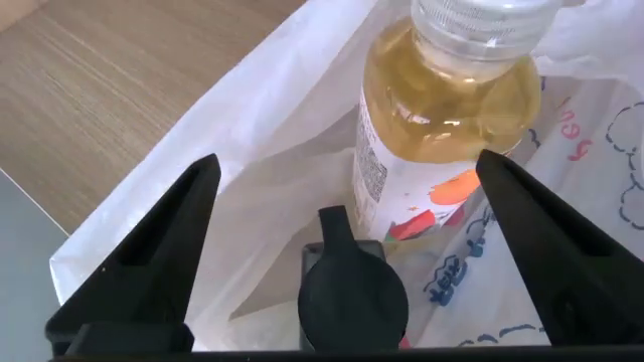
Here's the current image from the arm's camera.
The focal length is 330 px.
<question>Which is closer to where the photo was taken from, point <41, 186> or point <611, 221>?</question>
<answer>Point <611, 221>.</answer>
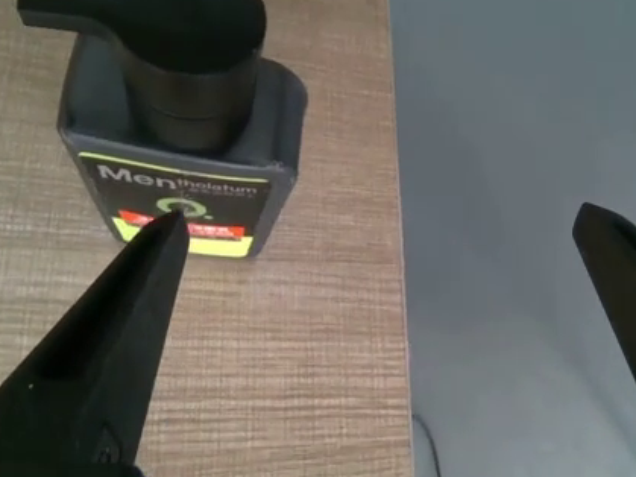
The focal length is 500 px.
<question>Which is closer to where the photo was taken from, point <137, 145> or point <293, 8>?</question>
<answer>Point <137, 145>.</answer>
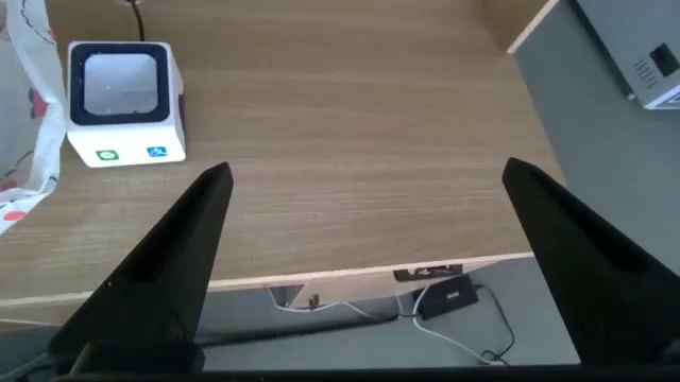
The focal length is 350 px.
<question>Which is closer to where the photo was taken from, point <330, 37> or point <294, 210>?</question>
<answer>Point <294, 210>.</answer>
